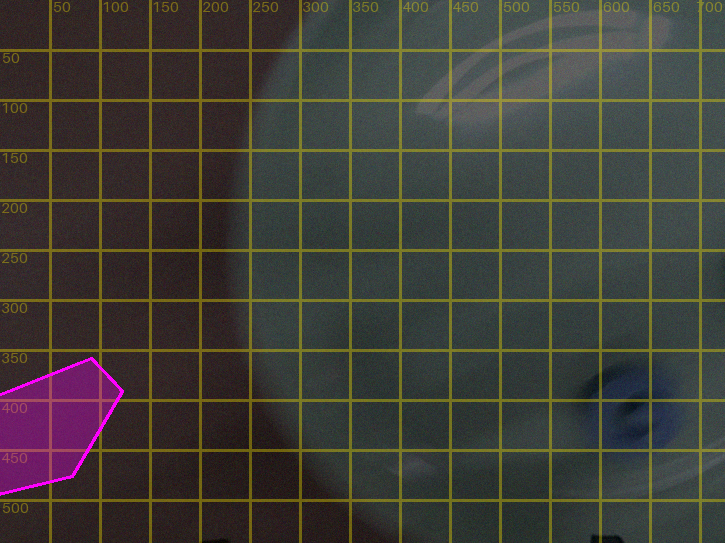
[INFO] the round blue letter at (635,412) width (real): 30 mm.
